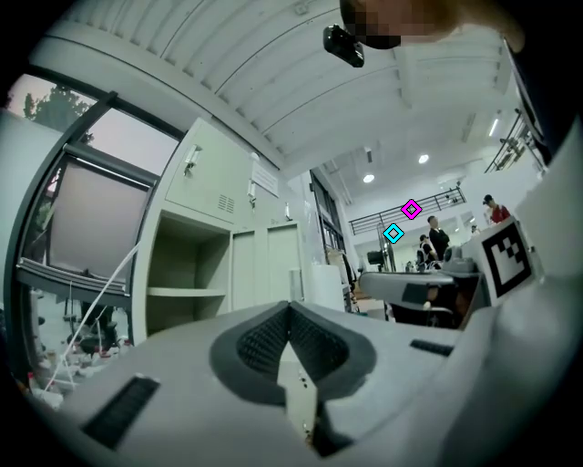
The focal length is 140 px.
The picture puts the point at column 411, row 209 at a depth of 4.95 m.
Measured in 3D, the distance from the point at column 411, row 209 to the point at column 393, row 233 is 1.43 m.
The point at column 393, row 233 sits 5.29 m from the camera.
